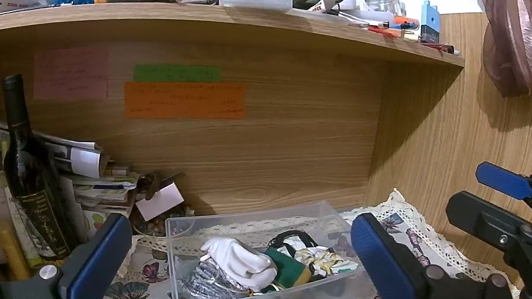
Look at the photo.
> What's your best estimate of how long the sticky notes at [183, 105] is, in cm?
20.9 cm.
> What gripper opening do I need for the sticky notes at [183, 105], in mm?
60 mm wide.
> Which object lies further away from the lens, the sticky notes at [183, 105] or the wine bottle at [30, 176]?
I think the sticky notes.
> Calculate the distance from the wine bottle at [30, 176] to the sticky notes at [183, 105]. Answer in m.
I get 0.272 m.
